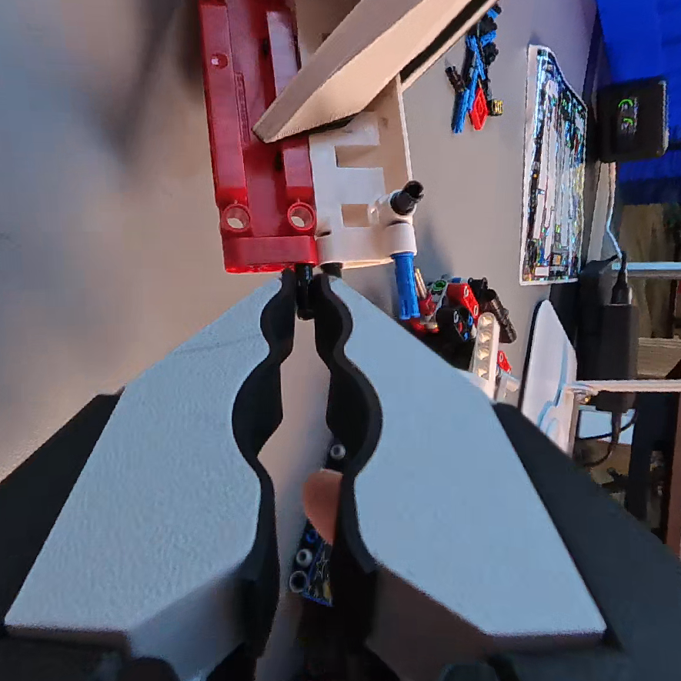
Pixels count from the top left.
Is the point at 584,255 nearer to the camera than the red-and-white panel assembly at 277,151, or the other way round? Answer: The red-and-white panel assembly at 277,151.
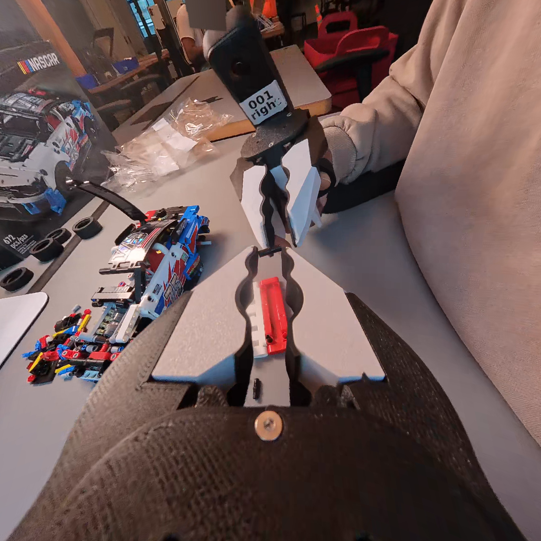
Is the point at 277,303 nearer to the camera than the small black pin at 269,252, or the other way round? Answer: The small black pin at 269,252.
